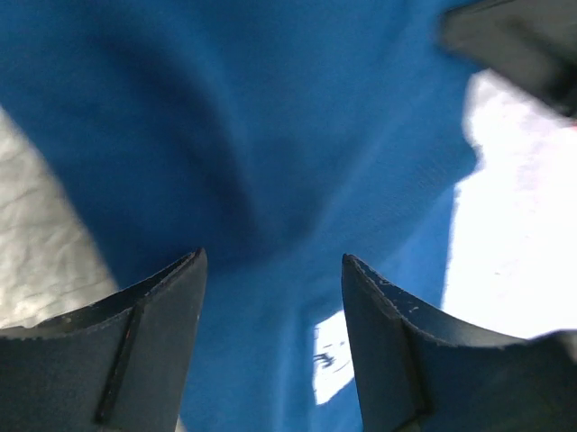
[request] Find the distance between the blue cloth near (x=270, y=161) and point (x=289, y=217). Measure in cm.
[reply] 3.1
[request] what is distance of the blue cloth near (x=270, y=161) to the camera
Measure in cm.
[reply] 15.4
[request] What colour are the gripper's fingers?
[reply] Black
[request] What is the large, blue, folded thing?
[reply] It is a piece of blue fabric.
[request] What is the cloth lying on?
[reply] A pale, light-coloured surface
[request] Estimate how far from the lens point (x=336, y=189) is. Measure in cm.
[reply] 18.3
